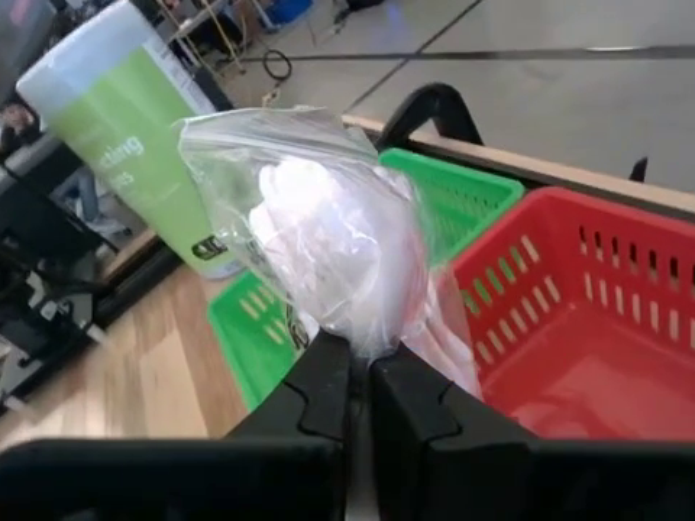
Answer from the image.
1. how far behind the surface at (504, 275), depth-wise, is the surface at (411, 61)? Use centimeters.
271.9 centimeters.
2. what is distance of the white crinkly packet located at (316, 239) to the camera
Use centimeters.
9.8 centimeters.
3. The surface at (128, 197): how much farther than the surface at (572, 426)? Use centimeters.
17.5 centimeters.
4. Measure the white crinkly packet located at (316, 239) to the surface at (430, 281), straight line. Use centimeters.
2.9 centimeters.
